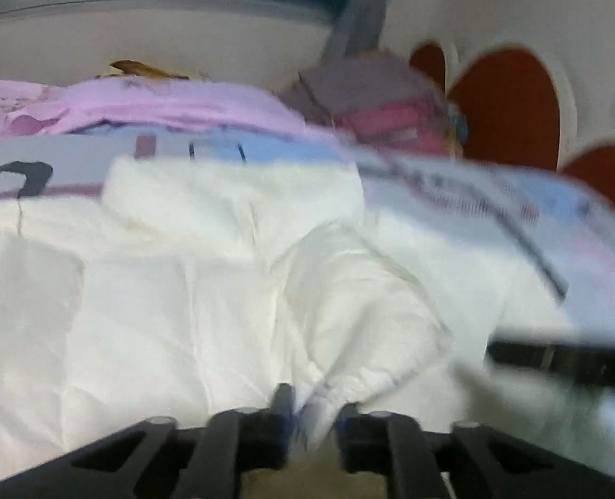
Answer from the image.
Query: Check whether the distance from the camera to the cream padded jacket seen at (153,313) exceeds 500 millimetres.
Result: Nope
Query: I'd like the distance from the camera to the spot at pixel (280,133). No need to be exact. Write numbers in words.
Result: Six hundred forty-nine millimetres
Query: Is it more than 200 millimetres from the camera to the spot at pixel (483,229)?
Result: Yep
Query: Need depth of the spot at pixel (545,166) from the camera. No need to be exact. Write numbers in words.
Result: One thousand one hundred ninety-four millimetres
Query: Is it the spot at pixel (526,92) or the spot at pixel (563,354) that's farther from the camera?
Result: The spot at pixel (526,92)
